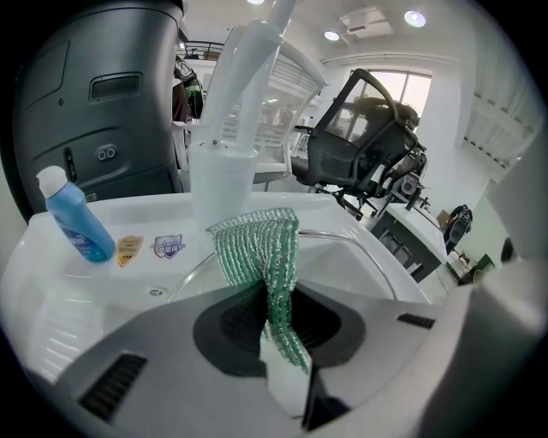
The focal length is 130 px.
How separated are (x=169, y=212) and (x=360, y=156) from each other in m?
1.075

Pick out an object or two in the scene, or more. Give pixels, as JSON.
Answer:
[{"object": "blue bottle", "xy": [78, 227]}, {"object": "green mesh scrub cloth", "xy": [258, 244]}]

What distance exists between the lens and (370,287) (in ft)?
0.538

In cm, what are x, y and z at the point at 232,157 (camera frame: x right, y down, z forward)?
(-3.1, -4.4, 8.6)

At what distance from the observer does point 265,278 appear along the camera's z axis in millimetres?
88

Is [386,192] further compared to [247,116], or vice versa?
[386,192]

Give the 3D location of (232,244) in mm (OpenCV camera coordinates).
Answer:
(-35, 22, 102)

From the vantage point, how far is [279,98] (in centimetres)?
39.9

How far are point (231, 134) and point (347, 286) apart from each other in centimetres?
56.3

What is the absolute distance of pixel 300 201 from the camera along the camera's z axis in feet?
0.824

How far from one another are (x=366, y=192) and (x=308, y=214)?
110.8 centimetres

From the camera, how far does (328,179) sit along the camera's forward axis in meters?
0.674

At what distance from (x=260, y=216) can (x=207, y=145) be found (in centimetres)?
6.6

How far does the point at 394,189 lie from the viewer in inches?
57.29

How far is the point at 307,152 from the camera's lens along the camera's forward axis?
0.611 m

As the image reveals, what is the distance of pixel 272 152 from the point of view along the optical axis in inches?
23.90

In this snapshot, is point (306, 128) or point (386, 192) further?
point (386, 192)
